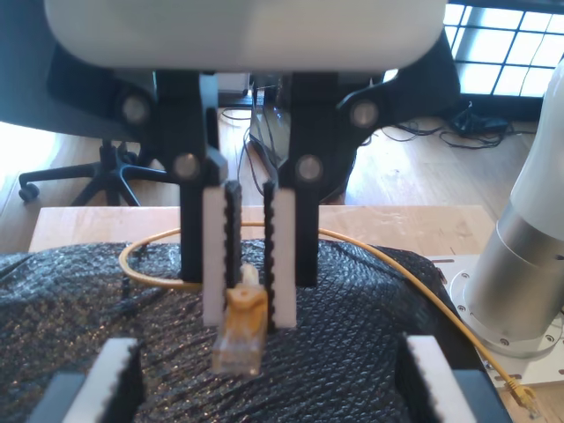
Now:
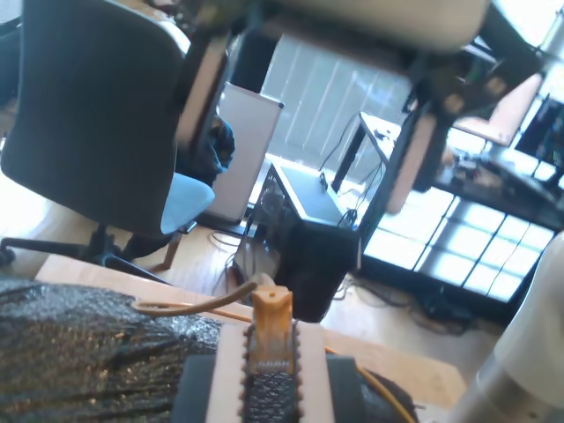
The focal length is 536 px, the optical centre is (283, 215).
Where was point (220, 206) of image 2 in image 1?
[223, 82]
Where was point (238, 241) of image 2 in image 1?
[249, 113]
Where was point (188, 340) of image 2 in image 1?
hidden
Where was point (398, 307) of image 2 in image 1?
[428, 135]
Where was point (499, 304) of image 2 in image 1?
[534, 101]
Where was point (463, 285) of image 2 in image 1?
[492, 93]
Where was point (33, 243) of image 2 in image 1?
[50, 173]
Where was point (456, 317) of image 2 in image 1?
[490, 128]
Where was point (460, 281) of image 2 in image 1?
[489, 89]
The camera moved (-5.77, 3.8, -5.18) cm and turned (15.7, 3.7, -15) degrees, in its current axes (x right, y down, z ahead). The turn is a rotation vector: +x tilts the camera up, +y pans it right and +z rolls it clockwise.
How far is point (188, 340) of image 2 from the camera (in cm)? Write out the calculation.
In image 1: hidden, so can't triangulate
Estimated depth ~ 51.4 cm
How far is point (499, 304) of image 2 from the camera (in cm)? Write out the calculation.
In image 1: (534, 101)
Lens distortion: small
Corrected for the turn = (534, 101) rotated by (-15.7, -3.7, 15) degrees = (494, 311)
Parallax in y = 311 - 304 = 7 px, too small to triangulate
Estimated depth ~ 275.8 cm
